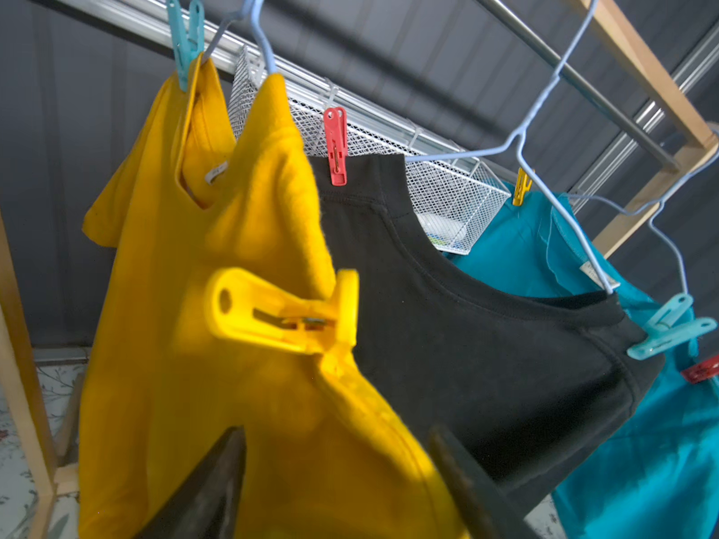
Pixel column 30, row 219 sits 31.7 cm from the camera.
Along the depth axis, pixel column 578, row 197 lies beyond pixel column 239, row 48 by 44.8 cm.
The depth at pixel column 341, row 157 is 22.1 cm.
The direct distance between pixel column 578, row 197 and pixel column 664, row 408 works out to 52.8 cm.
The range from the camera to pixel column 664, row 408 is 33.4 cm.
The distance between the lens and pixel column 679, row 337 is 22.7 cm.
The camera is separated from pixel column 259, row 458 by 10.2 cm.
